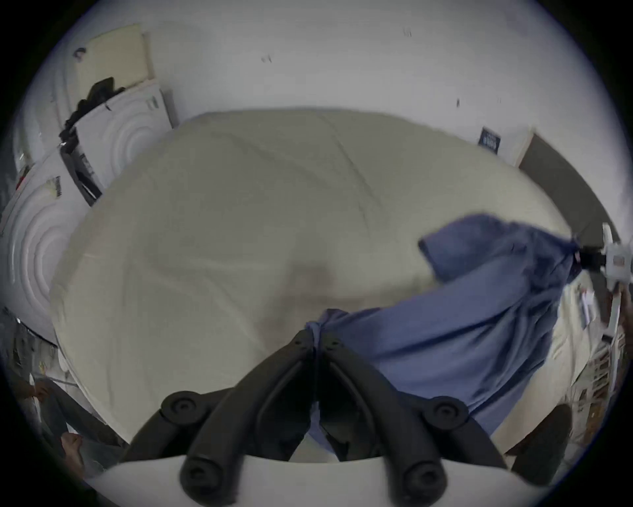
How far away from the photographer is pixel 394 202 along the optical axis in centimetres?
28.2

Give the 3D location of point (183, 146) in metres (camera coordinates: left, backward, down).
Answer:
(0.433, -0.438, -0.349)

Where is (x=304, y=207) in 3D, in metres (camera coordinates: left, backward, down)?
(0.018, -0.266, -0.069)

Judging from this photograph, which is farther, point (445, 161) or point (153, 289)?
point (445, 161)

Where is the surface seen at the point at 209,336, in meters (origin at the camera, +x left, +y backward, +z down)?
(0.113, -0.165, 0.087)

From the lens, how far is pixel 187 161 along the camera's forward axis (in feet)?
1.219

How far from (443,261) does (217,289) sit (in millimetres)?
293

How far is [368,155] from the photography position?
37.5 cm

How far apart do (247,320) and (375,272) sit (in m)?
0.153

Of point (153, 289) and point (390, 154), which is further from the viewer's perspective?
point (390, 154)

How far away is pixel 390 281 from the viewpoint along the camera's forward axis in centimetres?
20.6

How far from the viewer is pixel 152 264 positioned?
0.680 feet

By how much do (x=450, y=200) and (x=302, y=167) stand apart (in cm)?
29.9

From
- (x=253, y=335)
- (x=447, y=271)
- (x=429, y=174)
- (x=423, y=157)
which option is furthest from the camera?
(x=423, y=157)

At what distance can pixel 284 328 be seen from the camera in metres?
0.176

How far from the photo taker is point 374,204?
276 mm

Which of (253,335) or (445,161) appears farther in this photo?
(445,161)

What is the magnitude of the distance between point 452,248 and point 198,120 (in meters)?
1.092

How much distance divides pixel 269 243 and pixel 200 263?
0.096 meters

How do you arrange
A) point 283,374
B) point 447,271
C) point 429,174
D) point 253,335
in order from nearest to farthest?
point 283,374 → point 253,335 → point 447,271 → point 429,174

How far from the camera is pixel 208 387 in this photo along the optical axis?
136mm

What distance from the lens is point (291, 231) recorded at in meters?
0.241

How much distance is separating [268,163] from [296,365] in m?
0.359
